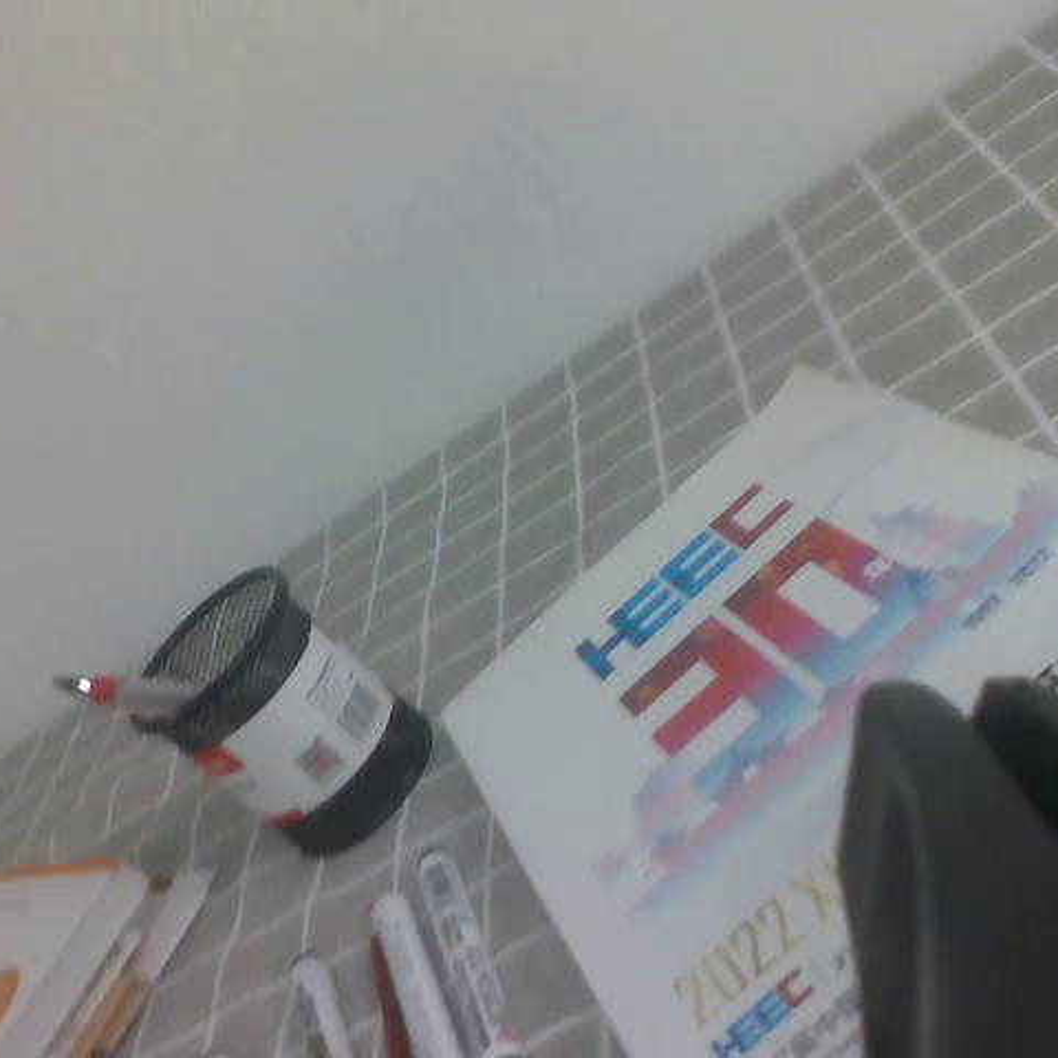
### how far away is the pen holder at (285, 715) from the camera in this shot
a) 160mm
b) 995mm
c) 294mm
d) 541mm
d

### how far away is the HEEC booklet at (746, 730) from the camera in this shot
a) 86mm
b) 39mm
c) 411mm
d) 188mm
c

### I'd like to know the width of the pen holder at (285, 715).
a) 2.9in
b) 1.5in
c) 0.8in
a

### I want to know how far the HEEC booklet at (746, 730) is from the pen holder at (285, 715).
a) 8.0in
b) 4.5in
a

